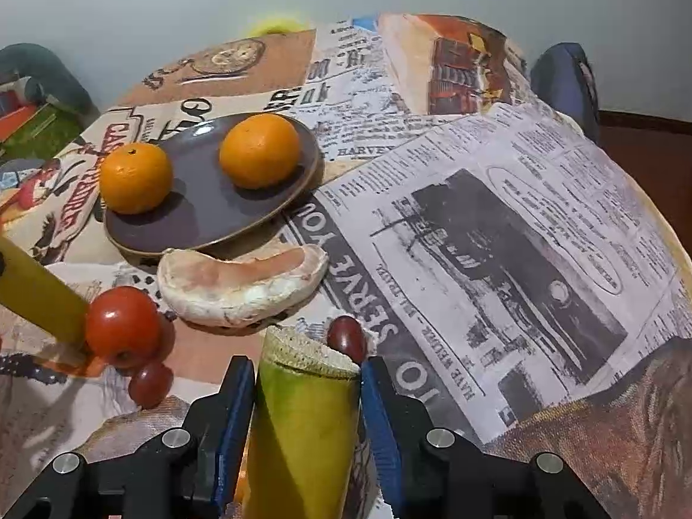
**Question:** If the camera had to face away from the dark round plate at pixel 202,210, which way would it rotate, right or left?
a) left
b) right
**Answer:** b

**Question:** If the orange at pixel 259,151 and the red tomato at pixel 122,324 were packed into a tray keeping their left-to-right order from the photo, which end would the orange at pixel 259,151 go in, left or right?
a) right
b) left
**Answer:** a

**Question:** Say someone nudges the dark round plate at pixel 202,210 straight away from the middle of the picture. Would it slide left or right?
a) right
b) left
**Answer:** b

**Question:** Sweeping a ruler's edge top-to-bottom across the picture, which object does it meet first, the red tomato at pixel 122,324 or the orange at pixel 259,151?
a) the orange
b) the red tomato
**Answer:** a

